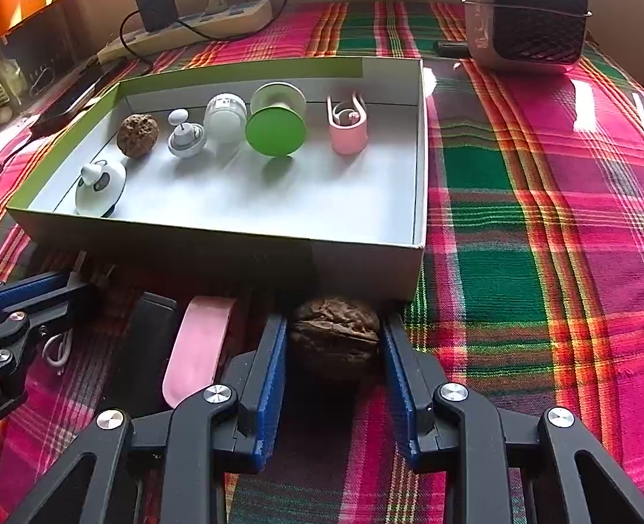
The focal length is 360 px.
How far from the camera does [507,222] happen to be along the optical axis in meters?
0.154

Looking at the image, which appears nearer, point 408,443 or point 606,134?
point 408,443

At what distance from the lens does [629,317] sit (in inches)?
4.57

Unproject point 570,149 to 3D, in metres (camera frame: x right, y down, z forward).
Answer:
(0.159, -0.069, 0.182)

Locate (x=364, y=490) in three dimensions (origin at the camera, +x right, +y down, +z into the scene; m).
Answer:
(0.013, 0.076, 0.101)

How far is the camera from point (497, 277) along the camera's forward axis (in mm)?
139

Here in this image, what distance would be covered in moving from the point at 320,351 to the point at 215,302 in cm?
4.4

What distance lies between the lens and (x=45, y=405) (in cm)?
12.5

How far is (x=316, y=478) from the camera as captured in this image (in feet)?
0.347

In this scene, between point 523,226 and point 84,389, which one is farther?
point 523,226

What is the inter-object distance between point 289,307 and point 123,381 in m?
0.064

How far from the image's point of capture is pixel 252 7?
0.358 metres

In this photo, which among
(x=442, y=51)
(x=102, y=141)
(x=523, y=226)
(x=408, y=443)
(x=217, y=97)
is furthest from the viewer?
(x=442, y=51)

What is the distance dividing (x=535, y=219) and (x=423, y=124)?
72mm

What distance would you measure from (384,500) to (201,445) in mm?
69

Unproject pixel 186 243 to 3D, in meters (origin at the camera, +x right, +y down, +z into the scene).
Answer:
(-0.054, -0.007, 0.136)

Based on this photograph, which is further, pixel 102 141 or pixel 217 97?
pixel 102 141

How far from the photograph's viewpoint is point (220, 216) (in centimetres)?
17.9

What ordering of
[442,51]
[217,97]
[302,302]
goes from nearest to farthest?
[302,302] < [217,97] < [442,51]

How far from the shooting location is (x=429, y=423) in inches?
2.87

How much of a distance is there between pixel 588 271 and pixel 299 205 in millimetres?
145

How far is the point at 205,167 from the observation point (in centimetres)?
20.4

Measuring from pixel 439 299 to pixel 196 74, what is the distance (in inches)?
8.76
